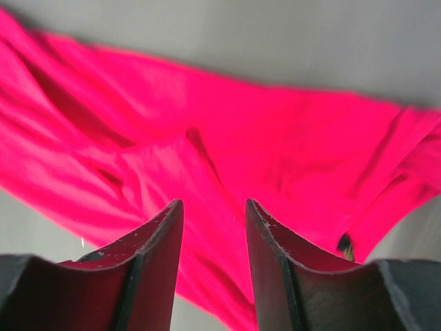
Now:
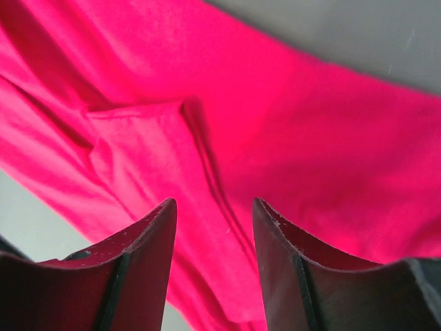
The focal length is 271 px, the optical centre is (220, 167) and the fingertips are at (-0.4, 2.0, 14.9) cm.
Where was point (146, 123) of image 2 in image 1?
[163, 149]
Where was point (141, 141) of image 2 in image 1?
[160, 164]
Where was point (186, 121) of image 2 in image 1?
[191, 141]
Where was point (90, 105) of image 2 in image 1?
[121, 145]
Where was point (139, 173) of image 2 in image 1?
[161, 189]
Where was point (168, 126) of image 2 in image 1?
[179, 148]
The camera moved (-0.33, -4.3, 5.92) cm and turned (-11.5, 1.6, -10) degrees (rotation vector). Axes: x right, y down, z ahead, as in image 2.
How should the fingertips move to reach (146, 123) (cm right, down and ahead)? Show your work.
Match in image 1: (163, 149)
Lens distortion: small
Corrected for the turn = (163, 149) rotated by (11.5, -1.6, 10) degrees = (162, 82)
Disparity in y = 82 − 123 = -41 px
Pixels from centre = 82 − 167 = -85 px
Depth = (focal length × move down − pixels from centre × move ahead) ÷ disparity = (271 × (-4.3) − (-85) × 5.92) ÷ (-41) = (-1165.3 − (-503.2)) ÷ (-41) = -662.1 ÷ (-41) = 16.1 cm
Right of the camera = (x − centre x) × depth ÷ focal length = (146 − 220) × 16.1 ÷ 271 = -4.4 cm
Down from the camera = (y − centre y) × depth ÷ focal length = (123 − 167) × 16.1 ÷ 271 = -2.6 cm
From the fingertips = (right, down, depth) − fingertips = (-4.4, -2.6, 16.1) − (-0.4, 2.0, 14.9) = (-4.0, -4.6, 1.2) cm
If I closed now, would that point be between the fingertips? no
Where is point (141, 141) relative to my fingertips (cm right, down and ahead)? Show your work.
Match in image 1: (160, 164)
Lens distortion: small
Corrected for the turn = (160, 164) rotated by (11.5, -1.6, 10) degrees = (157, 97)
Disparity in y = 97 − 141 = -44 px
Pixels from centre = 97 − 167 = -70 px
Depth = (focal length × move down − pixels from centre × move ahead) ÷ disparity = (271 × (-4.3) − (-70) × 5.92) ÷ (-44) = (-1165.3 − (-414.4)) ÷ (-44) = -750.9 ÷ (-44) = 17.1 cm
Right of the camera = (x − centre x) × depth ÷ focal length = (141 − 220) × 17.1 ÷ 271 = -5.0 cm
Down from the camera = (y − centre y) × depth ÷ focal length = (141 − 167) × 17.1 ÷ 271 = -1.6 cm
From the fingertips = (right, down, depth) − fingertips = (-5.0, -1.6, 17.1) − (-0.4, 2.0, 14.9) = (-4.6, -3.6, 2.2) cm
If I closed now, would that point be between the fingertips? no
